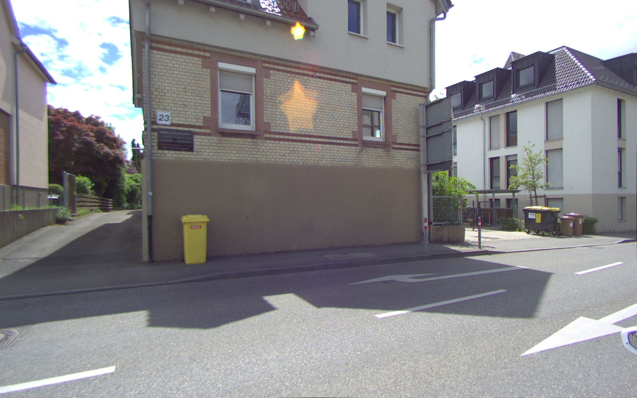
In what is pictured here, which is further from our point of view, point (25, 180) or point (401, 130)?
point (25, 180)

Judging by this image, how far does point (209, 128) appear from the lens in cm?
826

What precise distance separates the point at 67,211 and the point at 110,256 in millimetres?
8097

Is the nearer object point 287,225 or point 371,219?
point 287,225

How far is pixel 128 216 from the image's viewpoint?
13.7 meters

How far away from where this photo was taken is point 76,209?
1645cm

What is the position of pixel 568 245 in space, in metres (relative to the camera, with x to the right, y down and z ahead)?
(8.73, 1.50, 11.54)

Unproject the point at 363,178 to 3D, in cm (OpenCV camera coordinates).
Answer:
(135, -68, 1033)

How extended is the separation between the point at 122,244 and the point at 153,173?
8.87ft

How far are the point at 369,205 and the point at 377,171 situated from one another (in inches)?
41.9

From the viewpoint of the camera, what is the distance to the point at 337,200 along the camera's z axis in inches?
388

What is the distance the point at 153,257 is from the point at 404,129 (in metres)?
8.51

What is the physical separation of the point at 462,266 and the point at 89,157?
32261 mm

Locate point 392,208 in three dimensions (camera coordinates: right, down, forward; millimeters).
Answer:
(2404, 232, 10918)

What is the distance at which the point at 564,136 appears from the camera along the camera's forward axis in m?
19.1

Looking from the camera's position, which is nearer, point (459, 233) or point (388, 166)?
point (388, 166)

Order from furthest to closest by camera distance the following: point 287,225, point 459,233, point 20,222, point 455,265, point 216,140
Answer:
point 459,233, point 20,222, point 287,225, point 216,140, point 455,265

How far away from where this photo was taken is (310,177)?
31.1 feet

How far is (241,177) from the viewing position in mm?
8497

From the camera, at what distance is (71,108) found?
26.4 metres

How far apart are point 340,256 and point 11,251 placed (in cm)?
787

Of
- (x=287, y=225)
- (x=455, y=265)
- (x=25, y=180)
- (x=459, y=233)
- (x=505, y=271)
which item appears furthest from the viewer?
(x=25, y=180)

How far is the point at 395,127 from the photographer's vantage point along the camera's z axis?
11037 mm
